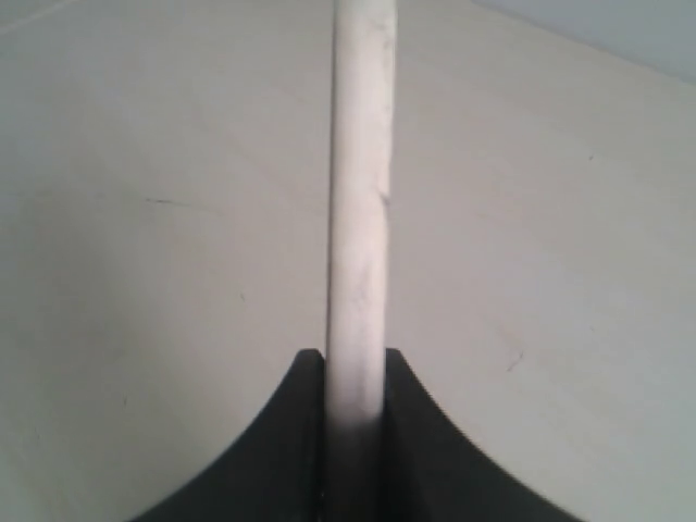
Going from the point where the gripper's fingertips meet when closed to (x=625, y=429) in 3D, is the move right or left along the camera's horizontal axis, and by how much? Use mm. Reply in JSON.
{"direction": "right", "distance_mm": 131}

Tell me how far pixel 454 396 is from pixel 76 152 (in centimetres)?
35.4

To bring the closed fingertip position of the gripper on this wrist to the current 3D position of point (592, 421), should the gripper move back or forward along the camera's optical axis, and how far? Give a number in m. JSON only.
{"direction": "forward", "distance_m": 0.140}

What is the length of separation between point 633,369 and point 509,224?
11.0 cm

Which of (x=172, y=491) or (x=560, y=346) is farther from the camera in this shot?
(x=560, y=346)

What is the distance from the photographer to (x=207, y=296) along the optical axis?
33.3 centimetres

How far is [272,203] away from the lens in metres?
0.379

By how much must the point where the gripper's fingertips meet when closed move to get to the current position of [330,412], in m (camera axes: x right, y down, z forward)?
(-0.004, -0.004, -0.029)

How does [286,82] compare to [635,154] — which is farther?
[286,82]

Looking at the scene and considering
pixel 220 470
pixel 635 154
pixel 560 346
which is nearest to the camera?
pixel 220 470

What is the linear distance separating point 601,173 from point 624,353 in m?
0.136

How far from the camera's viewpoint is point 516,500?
6.6 centimetres

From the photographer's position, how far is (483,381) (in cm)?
27.9

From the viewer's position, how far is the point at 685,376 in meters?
0.270

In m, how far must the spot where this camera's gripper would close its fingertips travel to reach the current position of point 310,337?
0.189

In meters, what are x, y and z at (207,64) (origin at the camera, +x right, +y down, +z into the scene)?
(-0.130, -0.165, 0.506)

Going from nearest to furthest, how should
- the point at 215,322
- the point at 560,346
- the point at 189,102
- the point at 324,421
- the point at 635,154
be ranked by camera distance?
the point at 324,421
the point at 560,346
the point at 215,322
the point at 635,154
the point at 189,102

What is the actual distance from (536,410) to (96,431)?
226mm

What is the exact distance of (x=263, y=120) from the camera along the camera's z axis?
1.453 feet

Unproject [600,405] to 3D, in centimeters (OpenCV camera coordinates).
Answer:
(12.5, 8.1, 26.5)

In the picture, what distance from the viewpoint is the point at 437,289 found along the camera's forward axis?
1.042ft

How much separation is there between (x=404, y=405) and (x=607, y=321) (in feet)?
0.793

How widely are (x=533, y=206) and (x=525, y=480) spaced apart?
17.3cm

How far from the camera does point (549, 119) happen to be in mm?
405

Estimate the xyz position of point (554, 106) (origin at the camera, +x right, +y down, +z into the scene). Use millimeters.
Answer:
(160, -103, 414)

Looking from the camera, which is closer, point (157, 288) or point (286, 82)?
point (157, 288)

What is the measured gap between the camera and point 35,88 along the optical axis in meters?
0.510
